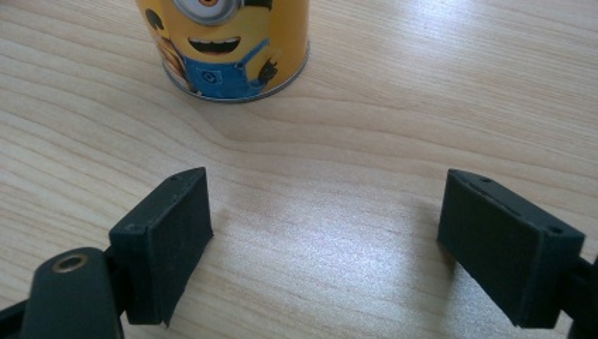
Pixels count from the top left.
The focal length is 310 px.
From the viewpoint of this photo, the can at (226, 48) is 10.6 cm away.
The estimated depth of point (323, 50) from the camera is 14.6 cm.
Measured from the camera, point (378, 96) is 13.2 cm away.
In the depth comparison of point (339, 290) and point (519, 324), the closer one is point (519, 324).
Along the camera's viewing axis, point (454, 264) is 9.9 cm out.
